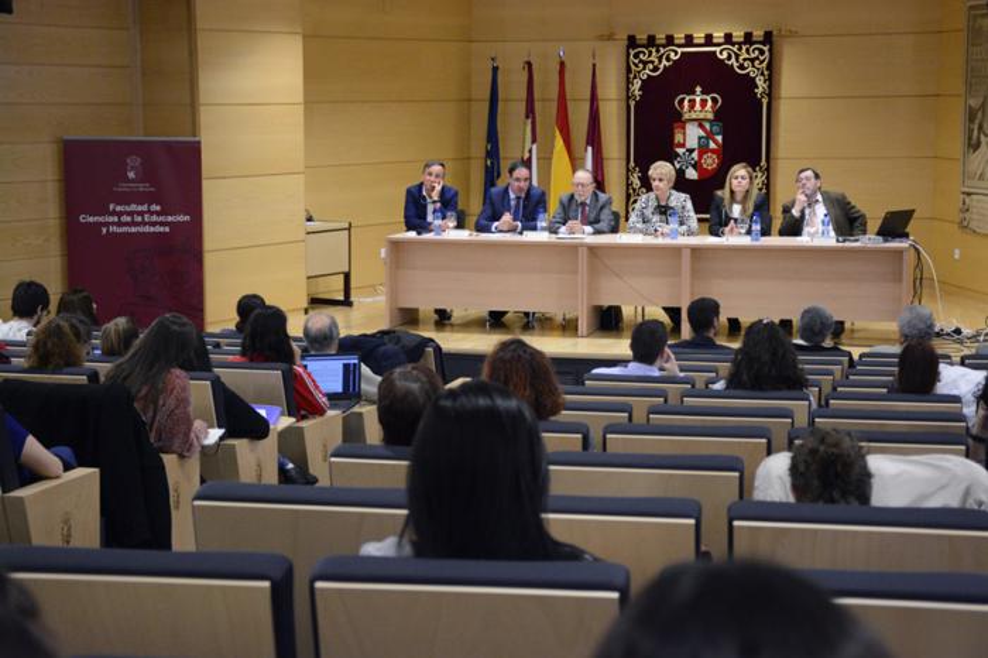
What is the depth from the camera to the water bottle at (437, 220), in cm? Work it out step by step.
Edges: (437, 204), (437, 235)
True size across the line of sight ~ 23.4 cm
Size in pixels = 235 - 204 = 31 px
Focal length ~ 1390 px
Depth = focal length * true size / size in pixels = 1390 * 23.4 / 31 = 1049.2 cm
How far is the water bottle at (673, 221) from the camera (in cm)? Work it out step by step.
Edges: (673, 208), (673, 239)
True size across the line of sight ~ 22.8 cm
Size in pixels = 239 - 208 = 31 px
Depth = focal length * true size / size in pixels = 1390 * 22.8 / 31 = 1022.3 cm
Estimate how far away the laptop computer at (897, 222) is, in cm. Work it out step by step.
Edges: (875, 235), (915, 209)
True size across the line of sight ~ 33.4 cm
Size in pixels = sqrt((915 - 875)**2 + (235 - 209)**2) = 48 px
Depth = focal length * true size / size in pixels = 1390 * 33.4 / 48 = 967.2 cm
